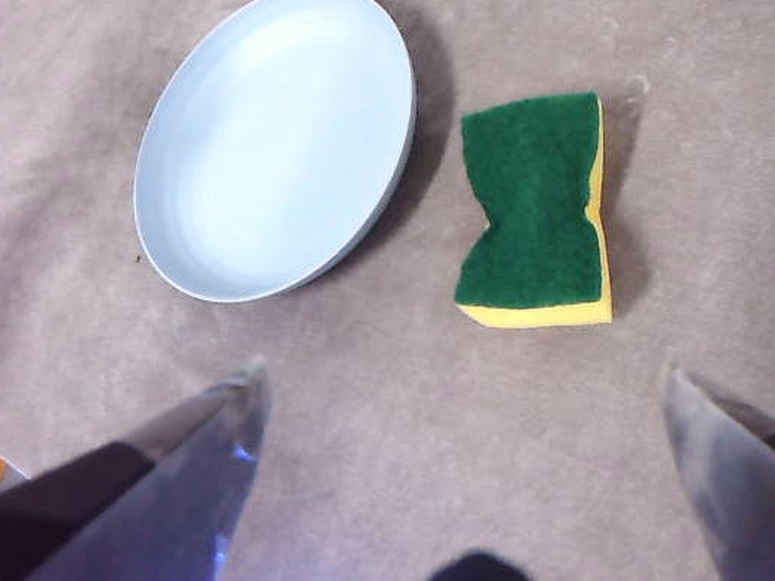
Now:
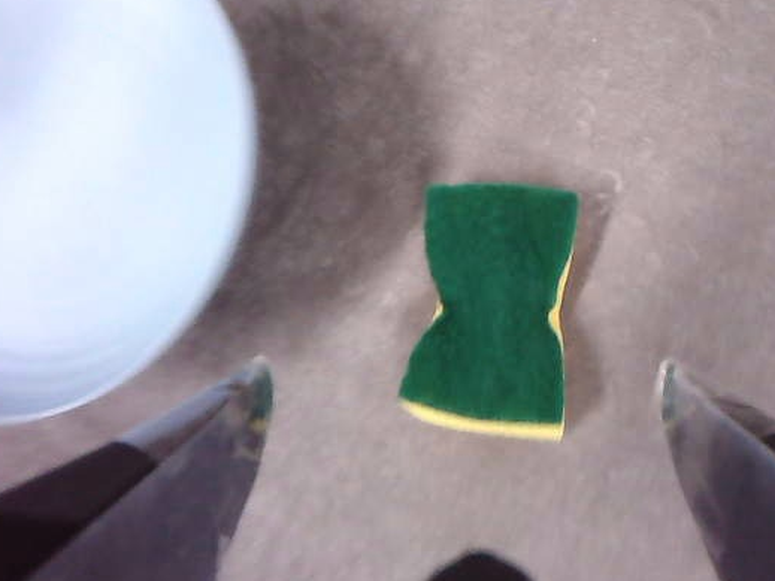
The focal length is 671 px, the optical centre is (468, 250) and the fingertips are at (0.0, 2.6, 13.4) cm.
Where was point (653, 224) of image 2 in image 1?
[683, 115]
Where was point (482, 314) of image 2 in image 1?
[519, 215]
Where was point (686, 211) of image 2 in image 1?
[715, 96]
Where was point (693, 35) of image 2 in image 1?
out of view
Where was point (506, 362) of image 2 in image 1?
[543, 251]
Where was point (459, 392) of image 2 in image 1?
[504, 287]
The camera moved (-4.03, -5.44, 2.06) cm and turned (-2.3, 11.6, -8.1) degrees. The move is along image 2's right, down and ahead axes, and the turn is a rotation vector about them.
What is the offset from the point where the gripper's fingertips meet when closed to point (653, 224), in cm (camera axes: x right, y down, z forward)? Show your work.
In image 1: (683, 115)
Lens distortion: small
Without the rotation = (683, 115) rotated by (2.3, -11.6, 8.1) degrees = (560, 115)
Parallax in y = 115 − 224 = -109 px
Pixels from centre = 115 − 250 = -135 px
Depth = (focal length × move down − pixels from centre × move ahead) ÷ parallax = (671 × (-5.44) − (-135) × 2.06) ÷ (-109) = (-3650.24 − (-278.1)) ÷ (-109) = -3372.14 ÷ (-109) = 30.9 cm
Right of the camera = (x − centre x) × depth ÷ focal length = (653 − 468) × 30.9 ÷ 671 = 8.5 cm
Down from the camera = (y − centre y) × depth ÷ focal length = (224 − 250) × 30.9 ÷ 671 = -1.2 cm
From the fingertips = (right, down, depth) − fingertips = (8.5, -1.2, 30.9) − (0.0, 2.6, 13.4) = (8.5, -3.8, 17.5) cm
Between the fingers? no
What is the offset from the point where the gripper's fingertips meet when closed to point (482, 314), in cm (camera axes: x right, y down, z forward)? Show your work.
In image 1: (519, 215)
Lens distortion: small
Without the rotation = (519, 215) rotated by (2.3, -11.6, 8.1) degrees = (389, 186)
Parallax in y = 186 − 314 = -128 px
Pixels from centre = 186 − 250 = -64 px
Depth = (focal length × move down − pixels from centre × move ahead) ÷ parallax = (671 × (-5.44) − (-64) × 2.06) ÷ (-128) = (-3650.24 − (-131.84)) ÷ (-128) = -3518.4 ÷ (-128) = 27.5 cm
Right of the camera = (x − centre x) × depth ÷ focal length = (482 − 468) × 27.5 ÷ 671 = 0.6 cm
Down from the camera = (y − centre y) × depth ÷ focal length = (314 − 250) × 27.5 ÷ 671 = 2.6 cm
From the fingertips = (right, down, depth) − fingertips = (0.6, 2.6, 27.5) − (0.0, 2.6, 13.4) = (0.6, 0.0, 14.1) cm
Between the fingers? no
